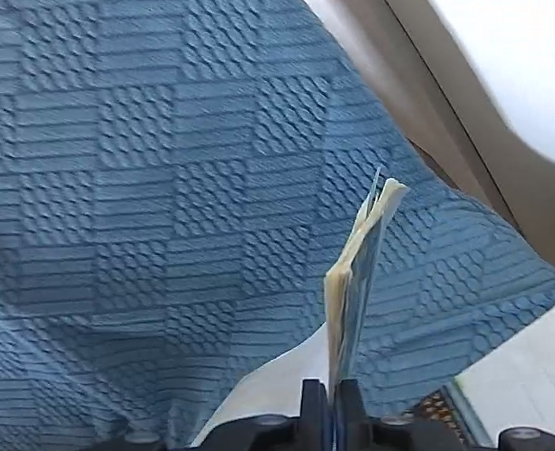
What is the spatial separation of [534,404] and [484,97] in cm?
30.6

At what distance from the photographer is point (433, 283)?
1.399 ft

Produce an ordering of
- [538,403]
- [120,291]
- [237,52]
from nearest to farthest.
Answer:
[538,403] → [237,52] → [120,291]

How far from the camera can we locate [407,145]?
0.472 meters

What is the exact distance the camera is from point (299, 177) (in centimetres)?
46.9

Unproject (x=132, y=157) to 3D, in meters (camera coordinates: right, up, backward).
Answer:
(-0.110, 0.052, -0.436)

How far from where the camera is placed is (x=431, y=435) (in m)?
0.090

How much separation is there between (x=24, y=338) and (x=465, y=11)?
1.463 ft

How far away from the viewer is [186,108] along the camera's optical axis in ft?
1.415

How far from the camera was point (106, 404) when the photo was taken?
501 mm

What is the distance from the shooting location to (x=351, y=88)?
1.453 ft

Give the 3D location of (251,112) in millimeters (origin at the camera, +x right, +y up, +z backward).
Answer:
(-20, 86, -440)

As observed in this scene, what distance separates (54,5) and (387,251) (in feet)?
1.071

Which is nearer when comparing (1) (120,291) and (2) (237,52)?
(2) (237,52)

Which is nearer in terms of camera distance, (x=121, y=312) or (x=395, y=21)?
(x=121, y=312)

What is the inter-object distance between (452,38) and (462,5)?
2.39 inches

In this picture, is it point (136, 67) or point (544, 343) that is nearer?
point (544, 343)

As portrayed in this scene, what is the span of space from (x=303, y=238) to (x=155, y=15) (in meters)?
0.217

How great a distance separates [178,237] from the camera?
1.544ft

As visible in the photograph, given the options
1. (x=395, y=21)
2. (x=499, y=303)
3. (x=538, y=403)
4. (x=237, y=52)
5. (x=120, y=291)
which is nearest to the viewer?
(x=538, y=403)

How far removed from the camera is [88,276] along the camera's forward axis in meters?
0.465

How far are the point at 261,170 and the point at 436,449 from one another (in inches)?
15.27

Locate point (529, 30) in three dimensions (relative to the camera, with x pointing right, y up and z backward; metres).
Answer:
(0.169, 0.136, -0.359)
